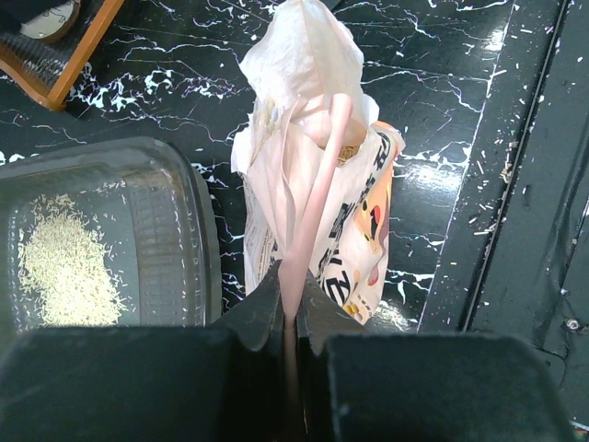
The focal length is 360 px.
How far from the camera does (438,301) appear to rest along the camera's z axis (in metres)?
0.350

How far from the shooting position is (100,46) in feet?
1.566

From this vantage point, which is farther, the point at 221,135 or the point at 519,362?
the point at 221,135

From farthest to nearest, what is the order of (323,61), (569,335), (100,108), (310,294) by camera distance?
(100,108)
(569,335)
(323,61)
(310,294)

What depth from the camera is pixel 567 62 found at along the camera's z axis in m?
0.318

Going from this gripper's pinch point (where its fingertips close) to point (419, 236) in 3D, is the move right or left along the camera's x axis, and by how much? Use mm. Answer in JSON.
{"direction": "right", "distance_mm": 124}

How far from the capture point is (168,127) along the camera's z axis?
1.453ft

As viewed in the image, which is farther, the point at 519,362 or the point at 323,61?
the point at 323,61

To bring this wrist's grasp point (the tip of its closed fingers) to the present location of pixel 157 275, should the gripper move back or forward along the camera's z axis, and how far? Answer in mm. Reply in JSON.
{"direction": "forward", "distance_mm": 197}

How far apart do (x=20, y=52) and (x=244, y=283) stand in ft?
1.561

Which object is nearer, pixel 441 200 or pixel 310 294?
pixel 310 294

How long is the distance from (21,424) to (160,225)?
13.15 inches

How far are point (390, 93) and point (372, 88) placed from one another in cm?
2.0

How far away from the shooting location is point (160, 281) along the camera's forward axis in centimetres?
34.5

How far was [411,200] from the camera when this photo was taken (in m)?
0.357

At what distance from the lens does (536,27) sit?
332mm

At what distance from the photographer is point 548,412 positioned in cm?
3.0

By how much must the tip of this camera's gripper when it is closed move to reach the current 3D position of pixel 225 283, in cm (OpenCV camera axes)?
(-7.9, 4.9, 26.6)

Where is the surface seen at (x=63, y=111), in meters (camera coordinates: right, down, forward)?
(-0.325, -0.157, 0.495)

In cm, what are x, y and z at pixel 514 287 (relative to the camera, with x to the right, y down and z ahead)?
(20.1, 5.8, 32.6)

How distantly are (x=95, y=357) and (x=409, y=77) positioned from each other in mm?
387

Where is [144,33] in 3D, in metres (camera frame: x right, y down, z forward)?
(-0.195, -0.245, 0.456)

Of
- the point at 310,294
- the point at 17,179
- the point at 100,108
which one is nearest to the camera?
the point at 310,294

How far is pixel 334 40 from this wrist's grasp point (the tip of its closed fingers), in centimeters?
10.9

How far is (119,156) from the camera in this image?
0.349 m

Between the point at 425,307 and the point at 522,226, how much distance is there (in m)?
0.116

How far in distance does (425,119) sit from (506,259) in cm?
15.4
